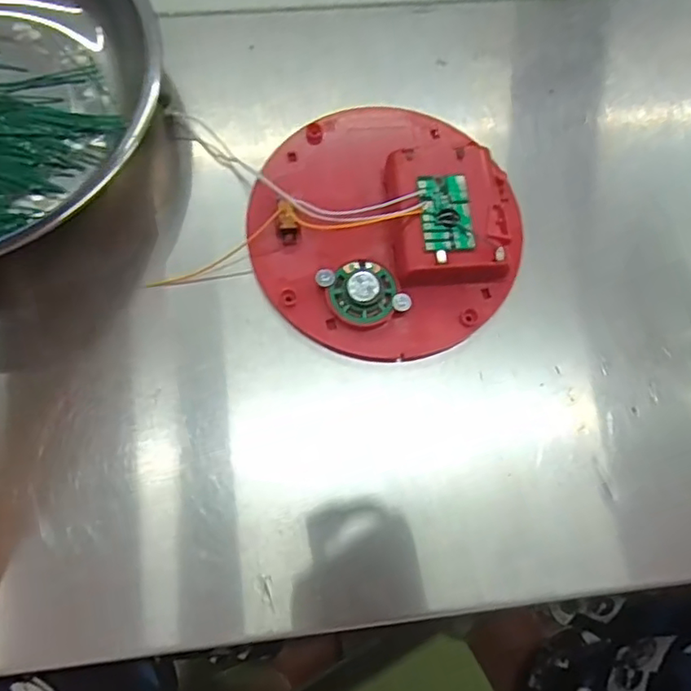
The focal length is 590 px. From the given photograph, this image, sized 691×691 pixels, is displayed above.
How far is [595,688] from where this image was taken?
53.1 centimetres

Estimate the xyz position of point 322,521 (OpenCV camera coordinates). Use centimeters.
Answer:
(-1.9, 14.1, 47.3)

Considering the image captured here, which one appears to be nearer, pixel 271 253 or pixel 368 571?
pixel 271 253

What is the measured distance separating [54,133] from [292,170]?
0.11 metres

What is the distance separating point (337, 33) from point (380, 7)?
30 millimetres

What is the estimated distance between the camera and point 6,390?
1.067 ft

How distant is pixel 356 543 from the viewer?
0.47 metres

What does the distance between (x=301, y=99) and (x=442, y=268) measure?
0.12m

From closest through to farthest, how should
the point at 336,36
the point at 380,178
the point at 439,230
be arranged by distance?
1. the point at 439,230
2. the point at 380,178
3. the point at 336,36

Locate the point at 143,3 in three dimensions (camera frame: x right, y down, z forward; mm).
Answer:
(-90, -152, 262)

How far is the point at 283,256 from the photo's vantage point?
0.26 m

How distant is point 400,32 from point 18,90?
7.60 inches

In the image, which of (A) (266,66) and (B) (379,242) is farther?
(A) (266,66)

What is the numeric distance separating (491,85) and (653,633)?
48.8 centimetres

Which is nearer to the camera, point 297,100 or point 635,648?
point 297,100

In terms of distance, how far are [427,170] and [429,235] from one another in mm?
31

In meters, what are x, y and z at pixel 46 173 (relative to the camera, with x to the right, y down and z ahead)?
(-0.137, -0.079, 0.270)

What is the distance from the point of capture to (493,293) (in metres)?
0.26

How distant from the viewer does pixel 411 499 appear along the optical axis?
1.814ft

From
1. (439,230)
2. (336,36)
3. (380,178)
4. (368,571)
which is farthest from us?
(368,571)

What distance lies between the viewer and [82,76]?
29.2cm

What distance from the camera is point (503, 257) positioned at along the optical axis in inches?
9.73

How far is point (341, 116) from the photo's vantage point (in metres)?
0.28
